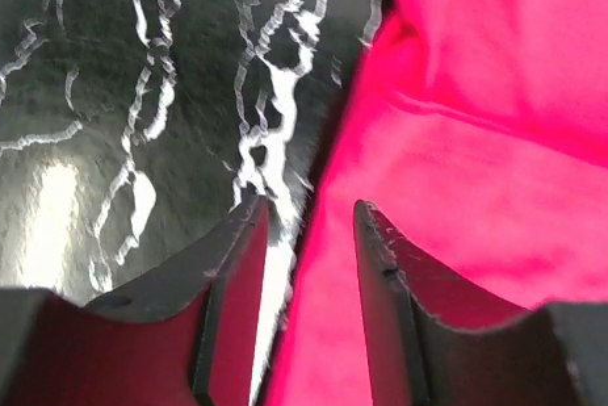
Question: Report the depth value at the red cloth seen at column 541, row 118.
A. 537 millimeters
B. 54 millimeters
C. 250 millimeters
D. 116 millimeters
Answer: C. 250 millimeters

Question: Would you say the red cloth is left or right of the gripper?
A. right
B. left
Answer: A. right

